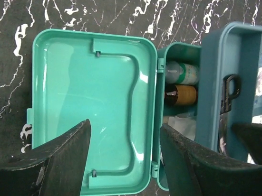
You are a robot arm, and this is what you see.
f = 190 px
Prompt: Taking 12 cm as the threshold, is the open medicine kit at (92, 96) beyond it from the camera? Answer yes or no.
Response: yes

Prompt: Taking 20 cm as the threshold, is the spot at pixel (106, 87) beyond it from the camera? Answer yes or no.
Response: yes

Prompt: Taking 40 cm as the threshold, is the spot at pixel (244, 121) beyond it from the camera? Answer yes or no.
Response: no

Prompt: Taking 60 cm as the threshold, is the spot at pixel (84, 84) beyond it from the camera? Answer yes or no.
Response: no

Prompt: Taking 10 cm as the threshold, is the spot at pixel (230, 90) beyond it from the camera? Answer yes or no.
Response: yes

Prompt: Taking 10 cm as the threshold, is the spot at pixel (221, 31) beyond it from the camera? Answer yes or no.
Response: yes

